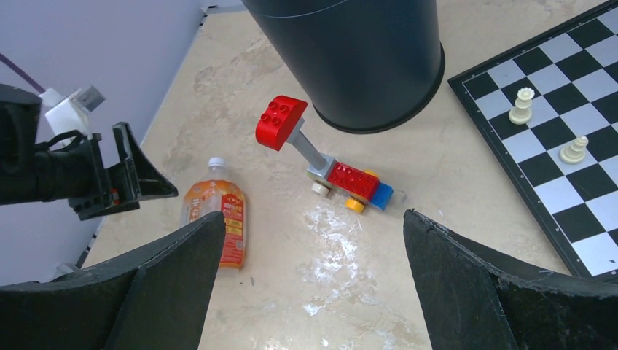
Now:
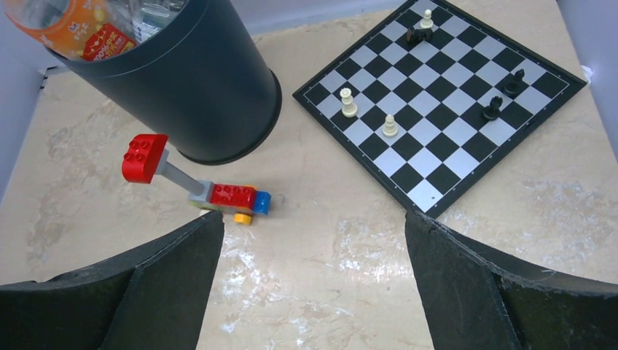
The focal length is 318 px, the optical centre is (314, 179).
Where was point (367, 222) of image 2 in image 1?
hidden
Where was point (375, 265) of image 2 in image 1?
hidden
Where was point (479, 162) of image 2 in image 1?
out of view
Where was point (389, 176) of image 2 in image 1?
[552, 212]
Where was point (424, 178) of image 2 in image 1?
[606, 231]
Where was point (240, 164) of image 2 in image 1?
[367, 142]
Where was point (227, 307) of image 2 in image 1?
[316, 289]
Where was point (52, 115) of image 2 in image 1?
[204, 52]
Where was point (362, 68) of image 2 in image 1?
[553, 63]
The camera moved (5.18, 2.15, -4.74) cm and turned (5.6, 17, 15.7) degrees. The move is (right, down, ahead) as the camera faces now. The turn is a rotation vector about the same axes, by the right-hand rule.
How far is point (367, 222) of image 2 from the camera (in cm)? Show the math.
Match in image 1: hidden, so can't triangulate
Depth by eye ≈ 47.3 cm
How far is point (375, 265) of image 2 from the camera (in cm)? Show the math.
Match in image 1: hidden, so can't triangulate
Depth by eye ≈ 45.0 cm
